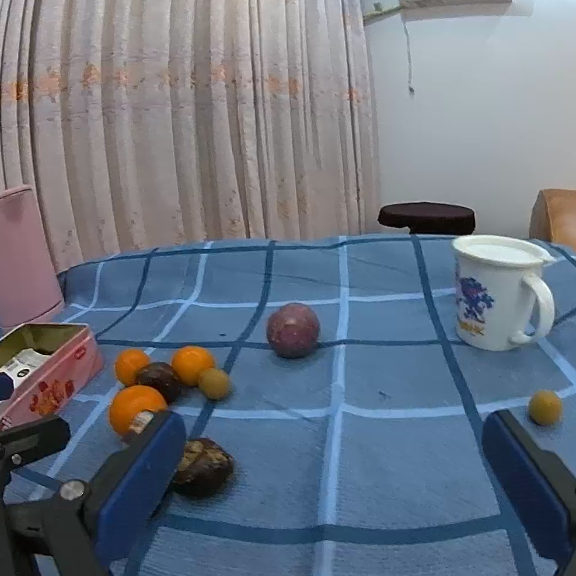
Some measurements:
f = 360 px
The pink tin box at column 49, row 361 is the destination. Which way should the large purple fruit at column 292, row 330 be pushed: left or right? Left.
With the round fruit at column 136, row 398 as the goal, is the required motion of the large purple fruit at column 292, row 330 to the left or to the right in the image? Left.
Looking at this image, is the large purple fruit at column 292, row 330 too wide for a gripper whose fingers open to 2 cm? Yes.
